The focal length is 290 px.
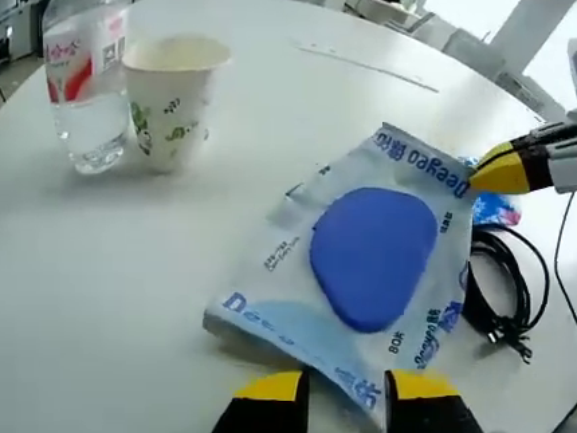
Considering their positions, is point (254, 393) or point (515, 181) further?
point (515, 181)

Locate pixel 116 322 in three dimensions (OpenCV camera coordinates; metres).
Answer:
(-0.095, 0.051, 0.123)

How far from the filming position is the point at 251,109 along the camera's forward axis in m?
0.262

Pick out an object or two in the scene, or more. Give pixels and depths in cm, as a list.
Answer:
- large white-and-blue wipes packet (366, 271): 15.7 cm

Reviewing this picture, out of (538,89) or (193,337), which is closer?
(193,337)

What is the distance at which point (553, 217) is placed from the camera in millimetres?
319

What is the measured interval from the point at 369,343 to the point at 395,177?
0.128 m

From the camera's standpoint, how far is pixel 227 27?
42.8 cm

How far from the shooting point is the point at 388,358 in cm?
13.1

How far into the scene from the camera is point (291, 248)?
0.535 feet

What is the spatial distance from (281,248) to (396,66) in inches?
20.52

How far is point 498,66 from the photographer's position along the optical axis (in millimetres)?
1442

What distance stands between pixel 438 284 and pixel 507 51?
3.202m

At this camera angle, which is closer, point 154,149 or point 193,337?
point 193,337

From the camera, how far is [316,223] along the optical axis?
17.6 cm

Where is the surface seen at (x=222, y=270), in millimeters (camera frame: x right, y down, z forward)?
(-38, 29, 155)

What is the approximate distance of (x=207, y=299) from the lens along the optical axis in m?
0.143

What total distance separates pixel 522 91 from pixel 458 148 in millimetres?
2149
